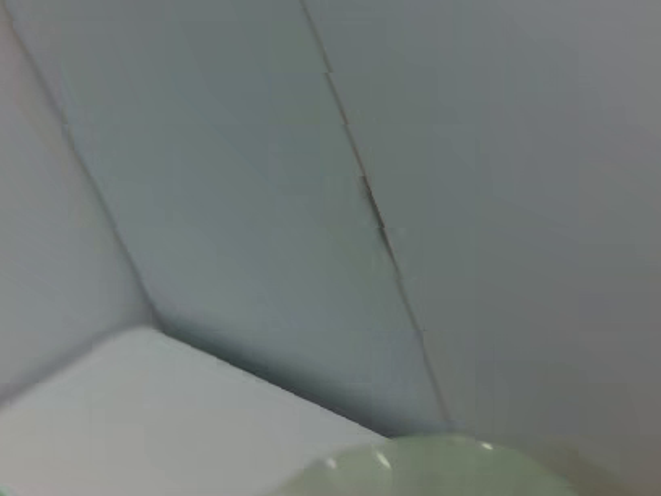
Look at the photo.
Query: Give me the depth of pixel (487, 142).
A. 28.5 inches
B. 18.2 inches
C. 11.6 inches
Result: B.
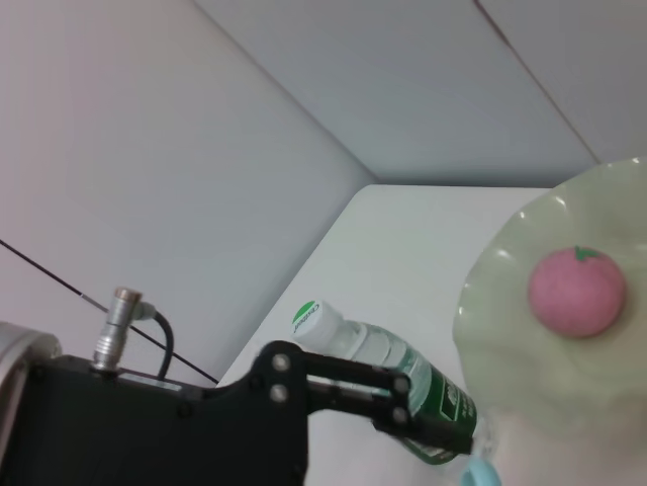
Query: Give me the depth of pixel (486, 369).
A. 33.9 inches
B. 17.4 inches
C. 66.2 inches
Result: B.
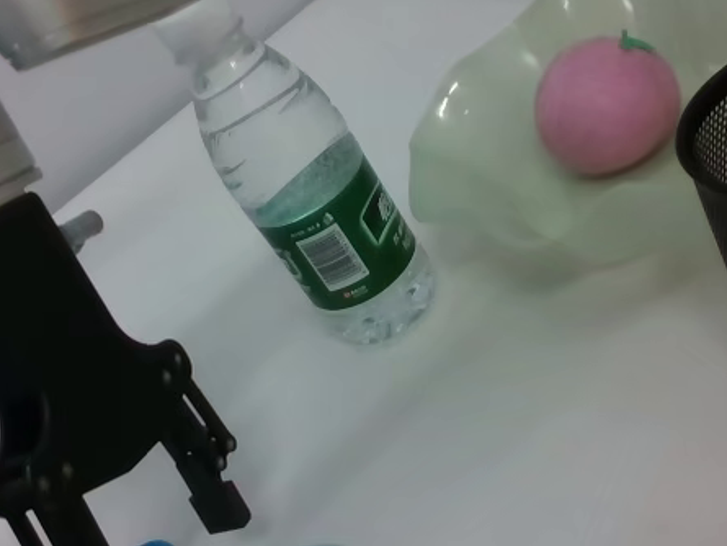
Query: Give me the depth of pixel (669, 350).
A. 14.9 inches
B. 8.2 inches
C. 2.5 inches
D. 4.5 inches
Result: A.
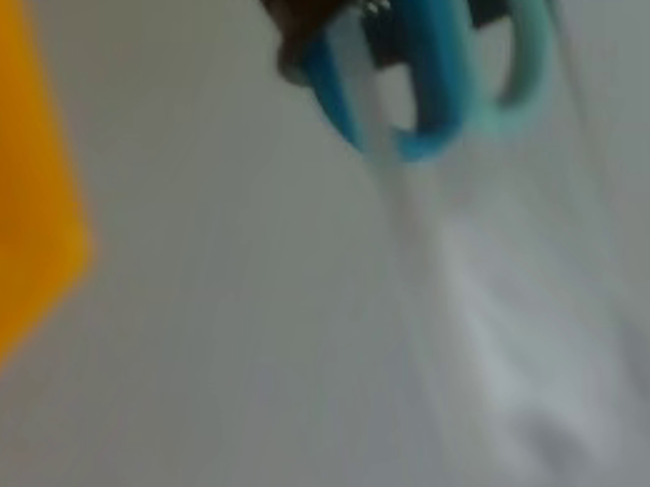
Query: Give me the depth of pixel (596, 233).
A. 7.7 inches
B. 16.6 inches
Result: B.
